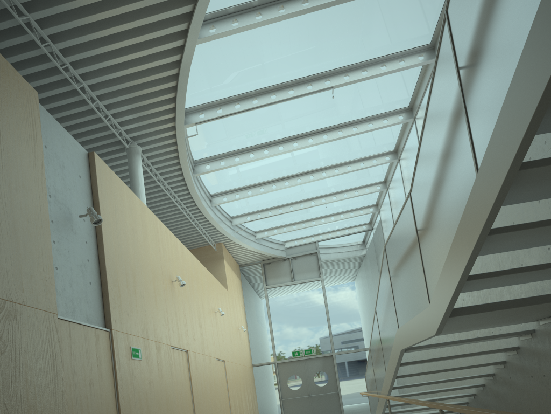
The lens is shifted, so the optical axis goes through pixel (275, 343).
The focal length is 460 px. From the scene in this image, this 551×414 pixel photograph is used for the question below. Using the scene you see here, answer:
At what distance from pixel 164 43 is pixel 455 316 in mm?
4623

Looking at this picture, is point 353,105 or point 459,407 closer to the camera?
point 459,407

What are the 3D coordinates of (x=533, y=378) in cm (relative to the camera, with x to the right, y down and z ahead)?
(310, 41, 550)

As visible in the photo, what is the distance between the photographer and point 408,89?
824 centimetres

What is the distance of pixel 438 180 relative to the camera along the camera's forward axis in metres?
3.14

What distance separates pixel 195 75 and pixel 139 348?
4.14 metres

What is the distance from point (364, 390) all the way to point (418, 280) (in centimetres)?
1146

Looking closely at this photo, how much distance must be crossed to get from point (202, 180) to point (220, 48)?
3.87 metres

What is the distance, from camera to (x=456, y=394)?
802 cm

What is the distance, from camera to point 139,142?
7.20 m

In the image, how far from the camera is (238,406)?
464 inches

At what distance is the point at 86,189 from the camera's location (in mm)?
5054

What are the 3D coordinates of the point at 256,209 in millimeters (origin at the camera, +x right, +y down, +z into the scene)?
(-503, -3645, 12395)

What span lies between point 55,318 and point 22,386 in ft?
2.55

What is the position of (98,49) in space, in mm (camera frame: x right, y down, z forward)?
(-2017, -3351, 5216)

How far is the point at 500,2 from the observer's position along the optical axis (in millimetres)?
1972

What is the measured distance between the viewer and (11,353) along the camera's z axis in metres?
3.28

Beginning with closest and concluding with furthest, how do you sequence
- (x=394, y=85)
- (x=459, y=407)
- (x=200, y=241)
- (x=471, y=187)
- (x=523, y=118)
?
(x=523, y=118)
(x=471, y=187)
(x=459, y=407)
(x=394, y=85)
(x=200, y=241)

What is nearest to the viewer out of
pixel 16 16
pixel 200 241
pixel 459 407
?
pixel 459 407

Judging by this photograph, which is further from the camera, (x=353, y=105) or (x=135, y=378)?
(x=353, y=105)

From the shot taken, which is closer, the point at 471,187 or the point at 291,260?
the point at 471,187

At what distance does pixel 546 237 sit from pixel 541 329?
265 centimetres

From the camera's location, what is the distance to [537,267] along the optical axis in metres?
3.06
